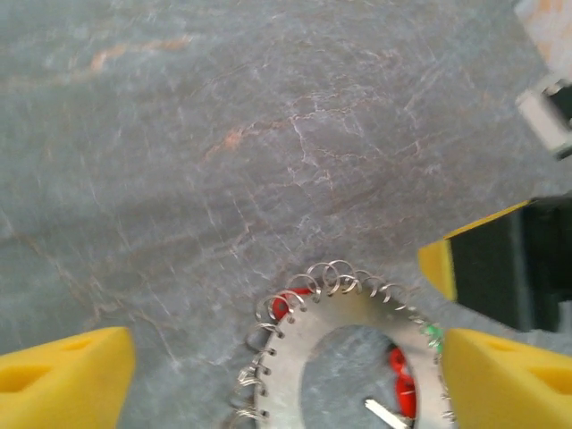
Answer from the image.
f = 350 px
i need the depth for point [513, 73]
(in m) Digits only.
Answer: 0.509
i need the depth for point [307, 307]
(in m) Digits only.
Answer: 0.242
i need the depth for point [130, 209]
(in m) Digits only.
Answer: 0.226
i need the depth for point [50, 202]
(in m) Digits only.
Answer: 0.209
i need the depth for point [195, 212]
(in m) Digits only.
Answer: 0.241
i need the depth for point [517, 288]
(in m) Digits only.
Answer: 0.166
